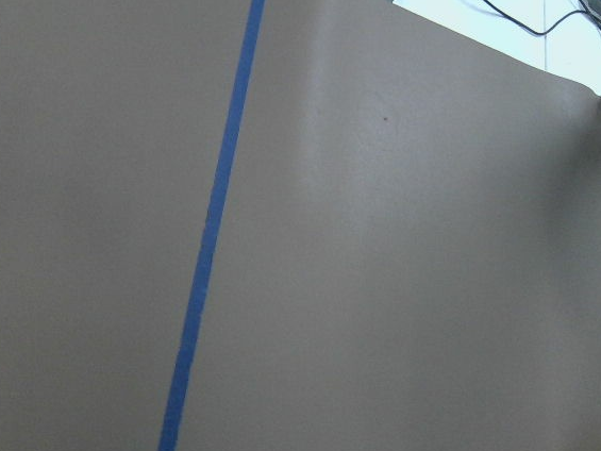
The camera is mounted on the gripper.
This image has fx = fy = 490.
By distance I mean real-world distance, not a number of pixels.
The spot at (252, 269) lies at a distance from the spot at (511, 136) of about 29 cm.
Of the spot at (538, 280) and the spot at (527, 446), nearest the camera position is the spot at (527, 446).
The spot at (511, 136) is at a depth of 48 cm.
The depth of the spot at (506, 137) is 48 cm.
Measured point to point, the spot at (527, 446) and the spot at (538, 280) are 14 cm apart.
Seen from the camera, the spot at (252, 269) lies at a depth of 34 cm.
